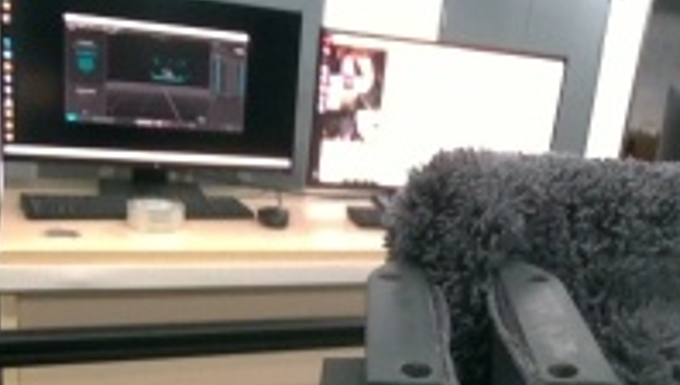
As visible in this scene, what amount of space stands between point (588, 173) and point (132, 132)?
1.556m

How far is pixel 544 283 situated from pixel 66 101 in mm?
1567

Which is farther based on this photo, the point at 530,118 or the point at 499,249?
the point at 530,118

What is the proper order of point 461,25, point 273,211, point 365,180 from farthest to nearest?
point 461,25, point 365,180, point 273,211

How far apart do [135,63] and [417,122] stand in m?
0.638

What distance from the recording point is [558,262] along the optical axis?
0.122m

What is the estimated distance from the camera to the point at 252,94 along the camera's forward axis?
1.691 meters

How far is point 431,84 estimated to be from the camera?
5.793 feet

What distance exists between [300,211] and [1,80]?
640 millimetres

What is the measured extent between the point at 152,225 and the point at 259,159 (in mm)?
420

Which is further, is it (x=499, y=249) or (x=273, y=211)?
(x=273, y=211)

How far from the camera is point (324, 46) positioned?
1.687 m

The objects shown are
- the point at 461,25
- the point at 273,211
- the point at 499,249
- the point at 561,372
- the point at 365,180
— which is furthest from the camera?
the point at 461,25

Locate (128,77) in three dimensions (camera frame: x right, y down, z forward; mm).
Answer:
(-430, -231, 1584)

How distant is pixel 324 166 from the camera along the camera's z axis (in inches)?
68.92

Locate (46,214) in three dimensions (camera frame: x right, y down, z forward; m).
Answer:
(-0.525, 0.043, 1.364)

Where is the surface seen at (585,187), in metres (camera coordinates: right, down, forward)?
(0.043, -0.001, 0.128)

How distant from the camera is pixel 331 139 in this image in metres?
1.739

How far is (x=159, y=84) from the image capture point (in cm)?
161.1

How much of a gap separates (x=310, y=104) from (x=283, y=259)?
1.663ft

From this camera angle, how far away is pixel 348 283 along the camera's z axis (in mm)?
1371

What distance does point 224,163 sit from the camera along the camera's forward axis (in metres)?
1.695

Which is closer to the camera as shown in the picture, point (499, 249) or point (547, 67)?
point (499, 249)
